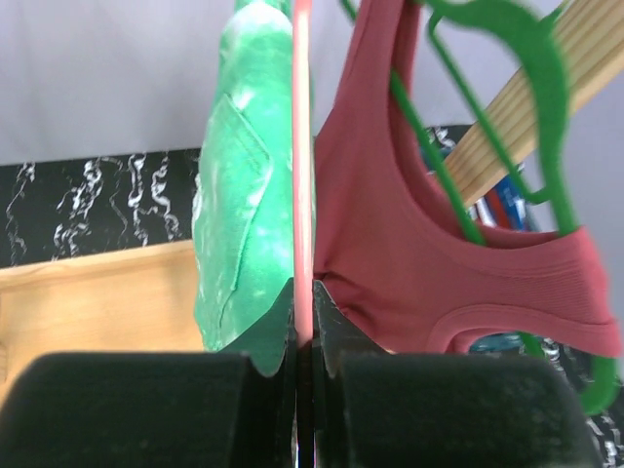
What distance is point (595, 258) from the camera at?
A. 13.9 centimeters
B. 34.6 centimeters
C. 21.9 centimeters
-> C
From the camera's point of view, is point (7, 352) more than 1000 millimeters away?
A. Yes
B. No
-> B
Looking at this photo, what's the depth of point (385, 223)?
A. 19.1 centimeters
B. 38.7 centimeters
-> B
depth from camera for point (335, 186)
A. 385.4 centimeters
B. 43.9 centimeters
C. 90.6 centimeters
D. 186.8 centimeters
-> B
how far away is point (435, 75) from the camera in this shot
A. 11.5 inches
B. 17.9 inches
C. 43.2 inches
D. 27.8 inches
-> D
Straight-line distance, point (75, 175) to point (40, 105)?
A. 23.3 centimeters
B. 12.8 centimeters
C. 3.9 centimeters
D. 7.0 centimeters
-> B
